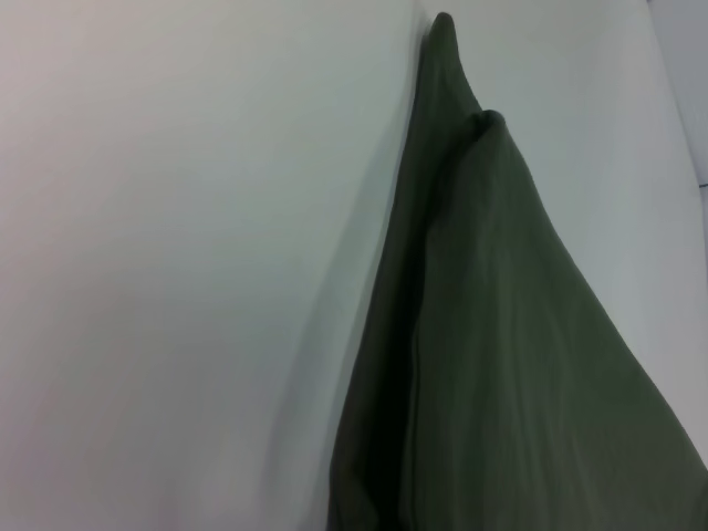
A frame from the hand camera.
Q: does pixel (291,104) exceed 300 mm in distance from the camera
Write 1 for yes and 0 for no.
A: 0
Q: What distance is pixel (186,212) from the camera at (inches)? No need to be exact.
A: It's 6 in away.
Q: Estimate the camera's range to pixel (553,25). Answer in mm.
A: About 482 mm.
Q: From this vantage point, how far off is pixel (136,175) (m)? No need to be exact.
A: 0.15 m, roughly.
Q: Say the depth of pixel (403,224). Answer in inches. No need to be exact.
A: Looks like 9 in.
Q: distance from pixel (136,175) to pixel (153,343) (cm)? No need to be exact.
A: 4 cm or so.
